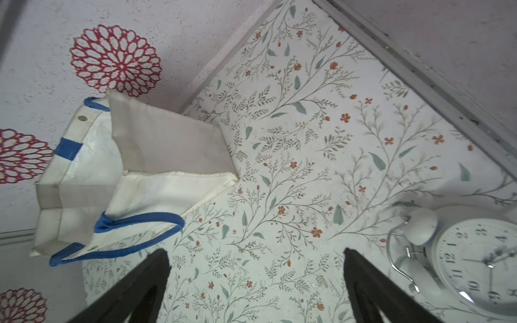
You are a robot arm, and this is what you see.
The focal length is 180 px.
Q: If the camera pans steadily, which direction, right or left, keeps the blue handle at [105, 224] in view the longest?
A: Left
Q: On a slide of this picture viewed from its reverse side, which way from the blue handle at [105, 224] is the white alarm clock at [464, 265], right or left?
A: Left
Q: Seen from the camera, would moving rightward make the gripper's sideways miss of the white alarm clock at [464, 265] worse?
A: No
